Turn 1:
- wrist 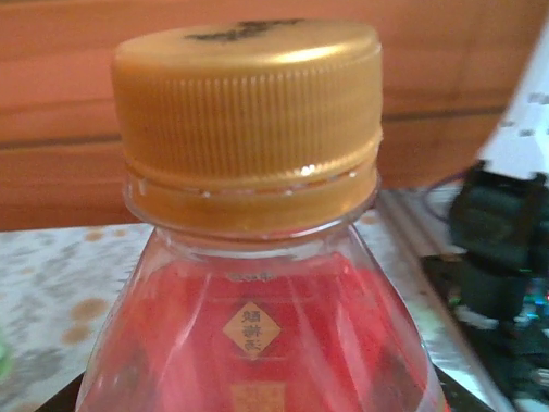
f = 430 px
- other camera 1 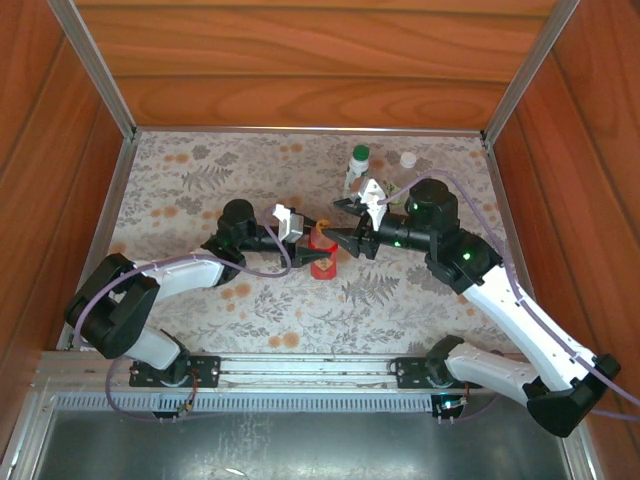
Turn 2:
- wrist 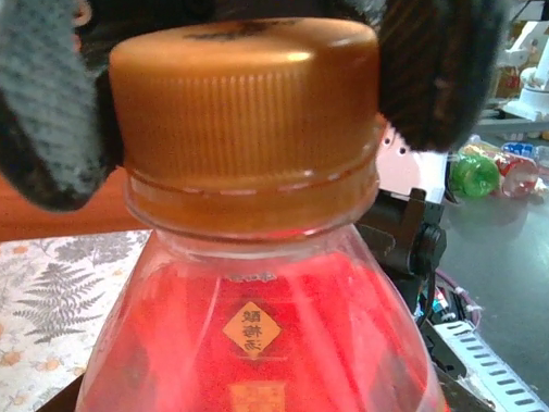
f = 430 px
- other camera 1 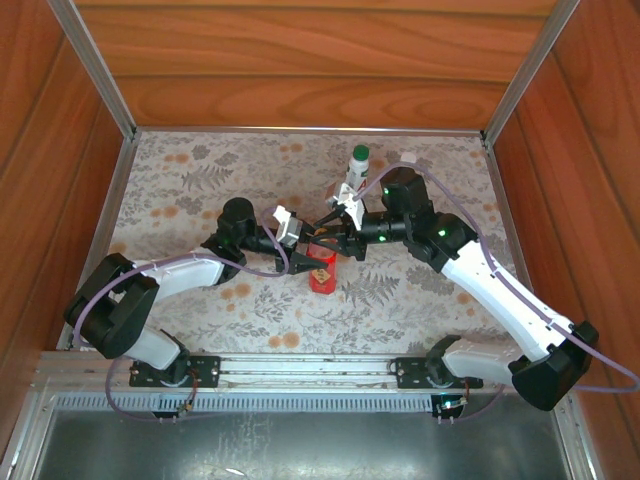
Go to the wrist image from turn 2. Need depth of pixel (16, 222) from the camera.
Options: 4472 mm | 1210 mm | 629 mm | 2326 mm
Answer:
629 mm
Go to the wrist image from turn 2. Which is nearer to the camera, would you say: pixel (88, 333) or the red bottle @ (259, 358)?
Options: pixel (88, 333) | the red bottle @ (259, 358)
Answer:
the red bottle @ (259, 358)
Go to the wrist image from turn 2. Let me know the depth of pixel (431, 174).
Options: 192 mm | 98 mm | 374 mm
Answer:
374 mm
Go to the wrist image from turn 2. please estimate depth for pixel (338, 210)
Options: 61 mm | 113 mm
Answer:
61 mm
